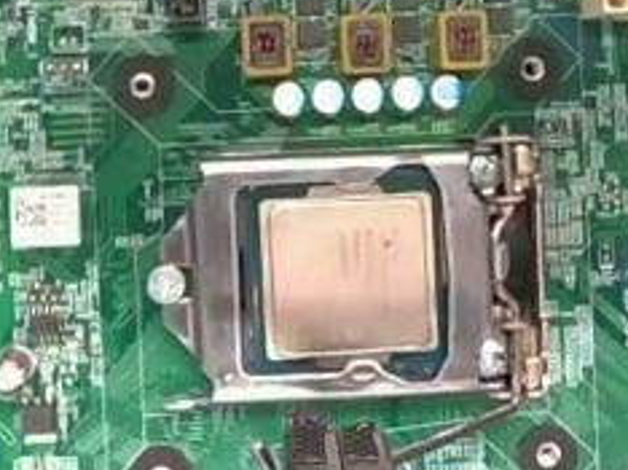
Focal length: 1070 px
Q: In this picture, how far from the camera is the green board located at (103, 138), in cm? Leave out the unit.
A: 20.4
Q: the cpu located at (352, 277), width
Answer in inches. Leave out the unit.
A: 1.3
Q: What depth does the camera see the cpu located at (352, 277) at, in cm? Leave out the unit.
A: 20.0
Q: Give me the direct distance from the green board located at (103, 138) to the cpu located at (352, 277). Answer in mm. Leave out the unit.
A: 54
